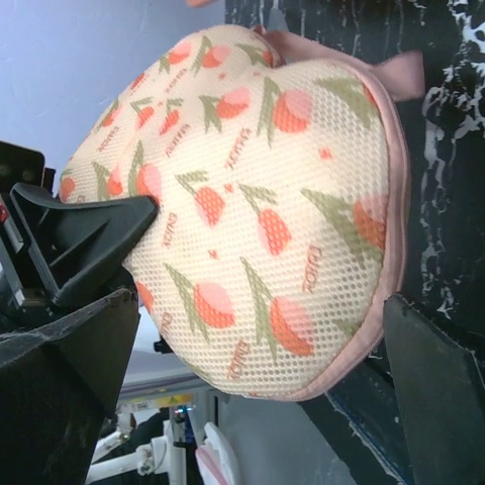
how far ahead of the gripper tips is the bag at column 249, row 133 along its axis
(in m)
0.104
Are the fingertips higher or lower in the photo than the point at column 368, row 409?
higher
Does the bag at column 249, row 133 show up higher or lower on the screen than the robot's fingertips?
higher
